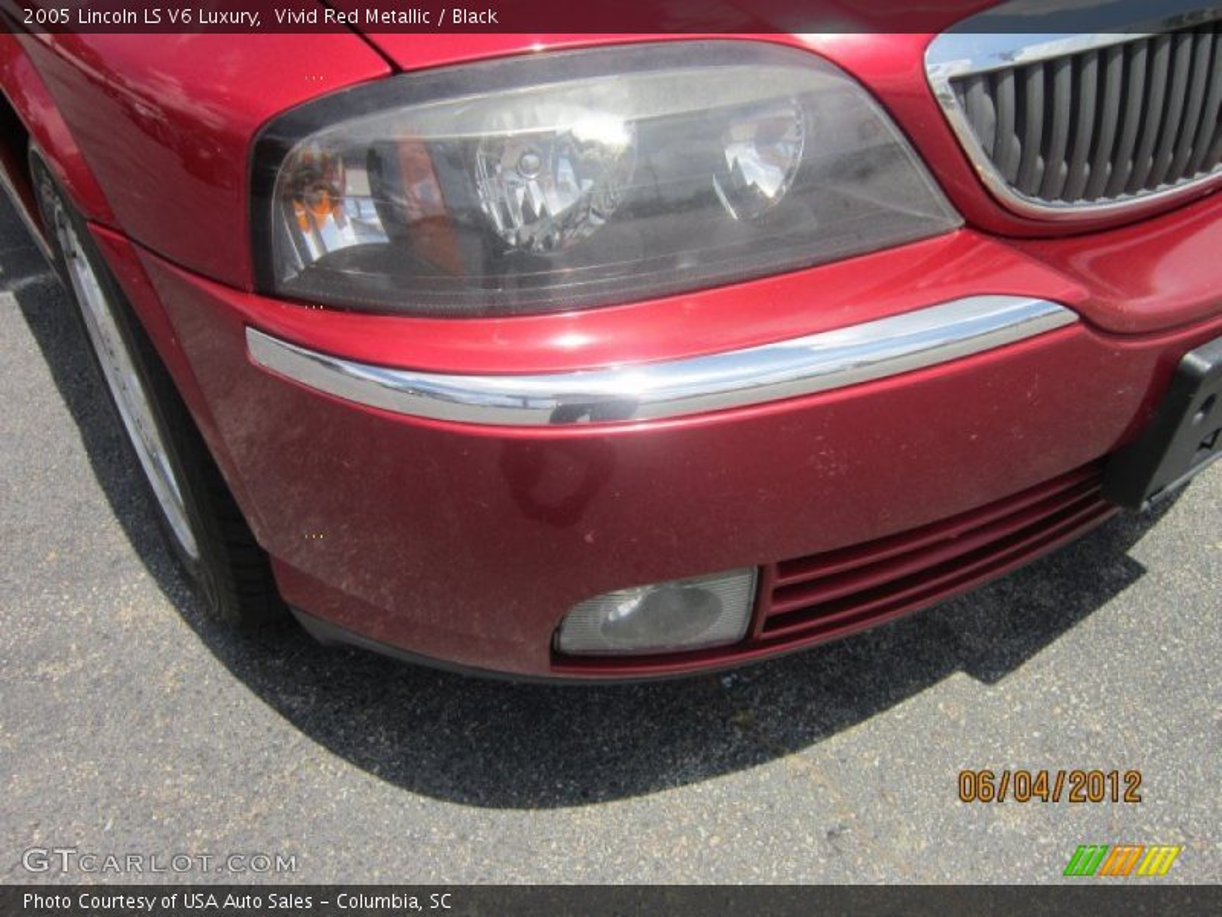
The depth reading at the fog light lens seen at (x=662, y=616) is 133cm.
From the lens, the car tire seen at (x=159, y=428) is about 145cm away.
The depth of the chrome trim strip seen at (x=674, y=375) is 116cm.
